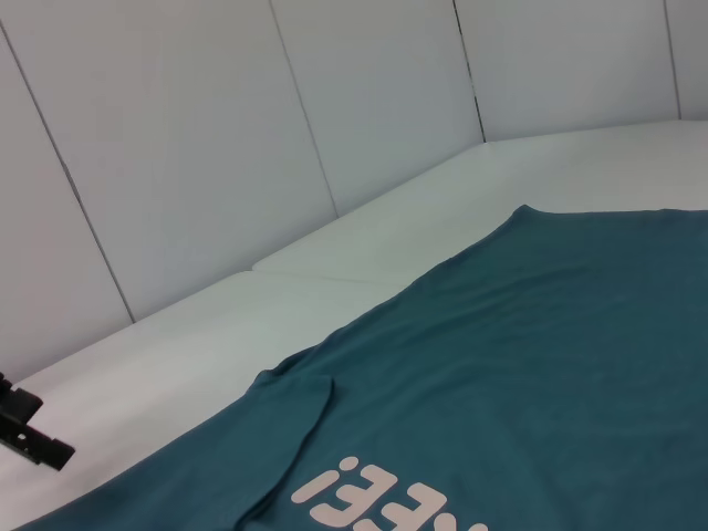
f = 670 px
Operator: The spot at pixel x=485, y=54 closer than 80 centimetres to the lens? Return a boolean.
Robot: False
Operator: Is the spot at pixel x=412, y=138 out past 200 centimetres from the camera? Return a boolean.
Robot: False
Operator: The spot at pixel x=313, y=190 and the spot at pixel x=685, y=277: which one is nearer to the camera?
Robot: The spot at pixel x=685, y=277.
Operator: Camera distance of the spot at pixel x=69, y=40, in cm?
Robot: 86.5 centimetres.
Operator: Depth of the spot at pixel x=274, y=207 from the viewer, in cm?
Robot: 107.5 centimetres.
